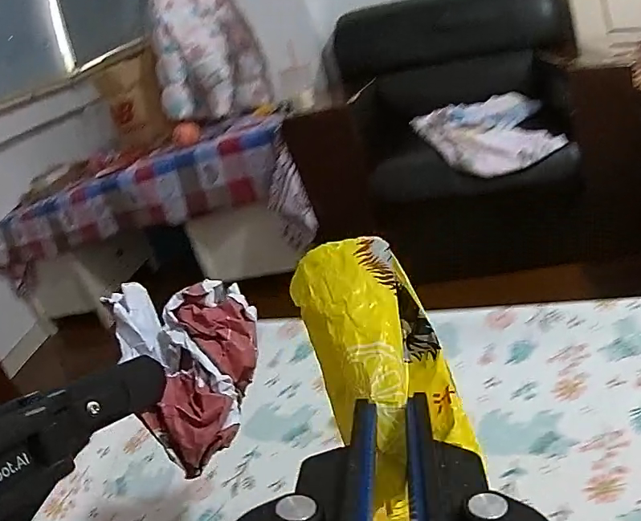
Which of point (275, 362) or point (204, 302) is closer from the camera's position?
point (204, 302)

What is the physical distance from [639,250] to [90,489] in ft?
4.475

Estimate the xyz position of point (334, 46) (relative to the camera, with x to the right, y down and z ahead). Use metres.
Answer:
(0.033, -0.764, 1.660)

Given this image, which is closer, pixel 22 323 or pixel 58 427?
pixel 58 427

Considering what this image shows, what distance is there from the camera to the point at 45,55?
6.412 ft

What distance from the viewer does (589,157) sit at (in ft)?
3.559

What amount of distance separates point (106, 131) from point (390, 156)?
1.226m

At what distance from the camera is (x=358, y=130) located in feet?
4.013

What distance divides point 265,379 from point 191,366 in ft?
0.740

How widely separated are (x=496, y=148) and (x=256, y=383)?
96.1 cm

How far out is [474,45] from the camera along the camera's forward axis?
149.3 cm

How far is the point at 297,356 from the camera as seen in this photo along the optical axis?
0.421 meters

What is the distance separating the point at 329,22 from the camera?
1764mm

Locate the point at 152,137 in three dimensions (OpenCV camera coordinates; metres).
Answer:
(-0.610, -0.439, 1.671)

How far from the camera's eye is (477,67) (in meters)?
1.488

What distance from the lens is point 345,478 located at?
0.089m

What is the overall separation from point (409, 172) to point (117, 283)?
1.264 meters

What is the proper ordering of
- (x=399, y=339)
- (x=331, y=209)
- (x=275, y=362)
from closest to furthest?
(x=399, y=339) → (x=275, y=362) → (x=331, y=209)

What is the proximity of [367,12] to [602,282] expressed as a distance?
122.3cm

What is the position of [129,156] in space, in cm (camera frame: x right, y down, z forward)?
(-67.0, -36.1, 161.4)

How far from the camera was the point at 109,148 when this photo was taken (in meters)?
1.848

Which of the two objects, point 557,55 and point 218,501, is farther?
point 557,55

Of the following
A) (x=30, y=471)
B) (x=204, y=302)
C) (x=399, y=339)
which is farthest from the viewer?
(x=204, y=302)
